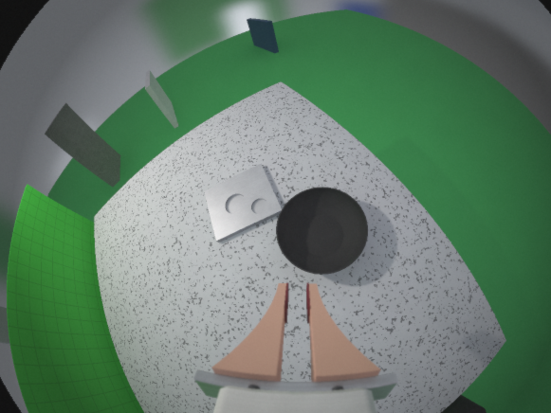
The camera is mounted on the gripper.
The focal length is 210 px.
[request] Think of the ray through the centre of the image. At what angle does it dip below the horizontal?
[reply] Approx. 61 degrees.
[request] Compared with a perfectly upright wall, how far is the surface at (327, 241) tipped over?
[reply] Approx. 90 degrees.
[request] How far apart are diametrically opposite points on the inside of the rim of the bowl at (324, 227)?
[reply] Approx. 0.13 m.
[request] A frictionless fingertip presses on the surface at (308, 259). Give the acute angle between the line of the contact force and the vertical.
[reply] Approx. 33 degrees.
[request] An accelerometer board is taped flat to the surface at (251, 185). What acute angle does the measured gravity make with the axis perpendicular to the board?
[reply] Approx. 0 degrees.
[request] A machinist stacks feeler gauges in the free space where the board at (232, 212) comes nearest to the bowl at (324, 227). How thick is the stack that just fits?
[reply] Approx. 0.02 m.
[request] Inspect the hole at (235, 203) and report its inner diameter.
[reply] Approx. 0.04 m.
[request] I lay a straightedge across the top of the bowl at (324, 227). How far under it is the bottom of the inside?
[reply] Approx. 0.04 m.
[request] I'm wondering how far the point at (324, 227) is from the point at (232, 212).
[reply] Approx. 0.17 m.
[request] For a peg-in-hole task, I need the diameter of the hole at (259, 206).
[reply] Approx. 0.03 m.
